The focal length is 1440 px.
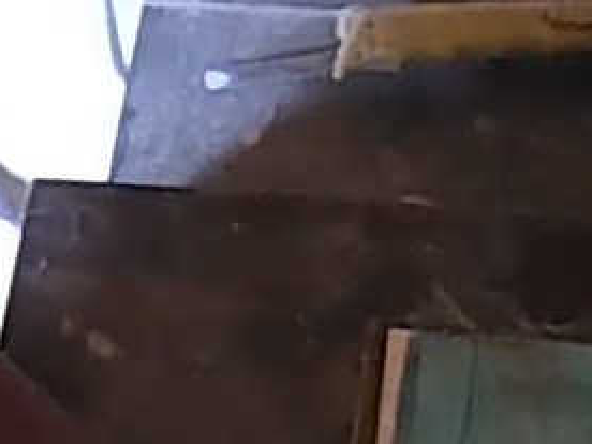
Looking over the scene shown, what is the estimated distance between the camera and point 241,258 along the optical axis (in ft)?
1.616

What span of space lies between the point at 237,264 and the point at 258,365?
0.037 meters

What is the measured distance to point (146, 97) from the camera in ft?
2.020

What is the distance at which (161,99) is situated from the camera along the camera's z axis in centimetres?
61.3

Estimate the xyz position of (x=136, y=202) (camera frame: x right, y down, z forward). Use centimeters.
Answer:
(-5.6, -0.7, 50.7)

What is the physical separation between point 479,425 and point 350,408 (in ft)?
0.138

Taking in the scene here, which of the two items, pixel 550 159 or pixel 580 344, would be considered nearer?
pixel 580 344

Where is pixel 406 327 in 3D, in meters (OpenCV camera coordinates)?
(0.036, 0.035, 0.473)

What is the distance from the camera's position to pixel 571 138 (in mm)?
587

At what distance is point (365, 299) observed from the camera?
0.479 metres

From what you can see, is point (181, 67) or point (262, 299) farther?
point (181, 67)

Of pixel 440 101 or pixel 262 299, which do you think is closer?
pixel 262 299

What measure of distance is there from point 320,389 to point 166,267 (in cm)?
7.0

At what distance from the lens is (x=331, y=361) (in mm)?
474

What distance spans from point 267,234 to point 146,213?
44mm

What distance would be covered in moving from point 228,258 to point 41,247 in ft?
0.222

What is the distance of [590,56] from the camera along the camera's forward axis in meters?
0.597

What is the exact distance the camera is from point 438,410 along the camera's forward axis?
464 mm

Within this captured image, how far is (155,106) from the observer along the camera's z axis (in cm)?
61.3

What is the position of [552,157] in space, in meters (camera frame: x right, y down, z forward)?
(0.104, -0.026, 0.583)

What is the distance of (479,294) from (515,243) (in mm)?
23
